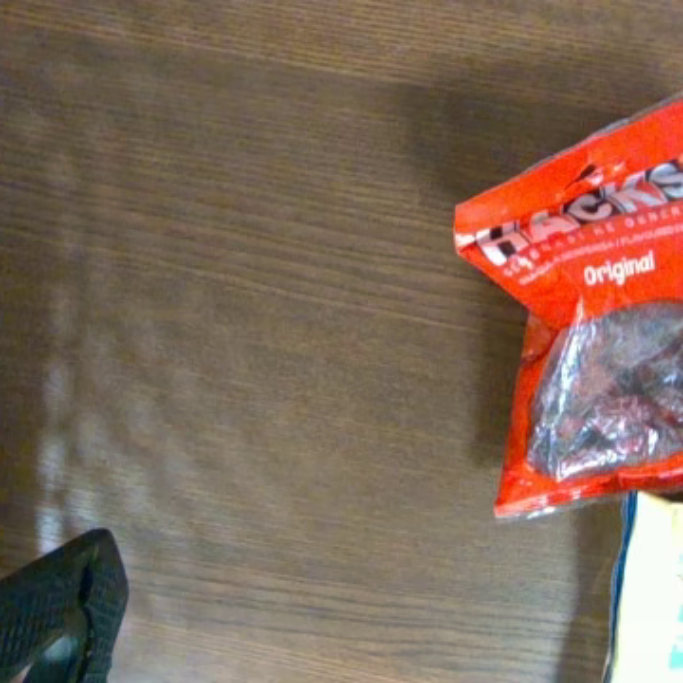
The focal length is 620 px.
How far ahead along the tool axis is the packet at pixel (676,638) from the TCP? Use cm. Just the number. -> 10.7
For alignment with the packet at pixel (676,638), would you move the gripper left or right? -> right
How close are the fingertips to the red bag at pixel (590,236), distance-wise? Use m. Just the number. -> 0.159
